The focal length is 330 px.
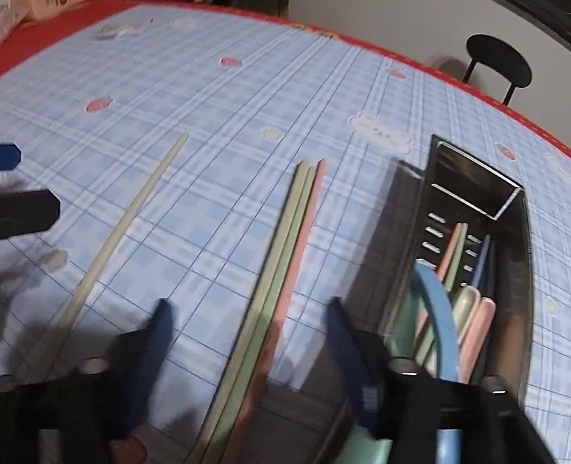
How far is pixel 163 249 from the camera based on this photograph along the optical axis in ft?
0.60

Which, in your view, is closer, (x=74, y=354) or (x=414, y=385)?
(x=414, y=385)

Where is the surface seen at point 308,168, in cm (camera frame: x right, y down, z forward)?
(1.8, -4.7, 24.0)

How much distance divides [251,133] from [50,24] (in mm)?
578

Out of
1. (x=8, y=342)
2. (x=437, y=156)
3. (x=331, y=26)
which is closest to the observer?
(x=8, y=342)

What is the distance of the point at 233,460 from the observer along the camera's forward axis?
4.81 inches

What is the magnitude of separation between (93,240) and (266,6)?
1.12m

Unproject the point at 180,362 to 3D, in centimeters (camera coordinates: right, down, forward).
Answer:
(-5.1, 6.6, 14.7)

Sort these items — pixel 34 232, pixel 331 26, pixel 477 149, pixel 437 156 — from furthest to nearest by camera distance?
pixel 331 26
pixel 477 149
pixel 437 156
pixel 34 232

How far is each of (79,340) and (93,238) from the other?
0.223 feet

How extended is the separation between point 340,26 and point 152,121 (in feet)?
3.62

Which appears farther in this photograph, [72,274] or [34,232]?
[72,274]

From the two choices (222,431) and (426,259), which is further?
(426,259)

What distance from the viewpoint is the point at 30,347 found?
13.0cm

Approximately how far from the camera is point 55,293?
6.01 inches

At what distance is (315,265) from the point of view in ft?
0.64

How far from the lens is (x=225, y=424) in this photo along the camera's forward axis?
13.2 centimetres

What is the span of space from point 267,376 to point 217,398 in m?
0.03

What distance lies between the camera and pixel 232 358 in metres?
0.15

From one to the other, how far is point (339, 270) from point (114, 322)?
134mm

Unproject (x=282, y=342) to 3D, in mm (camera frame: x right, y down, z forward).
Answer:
(-1, 58, 164)

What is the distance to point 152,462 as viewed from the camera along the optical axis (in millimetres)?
114

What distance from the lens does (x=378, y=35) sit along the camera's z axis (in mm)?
1028
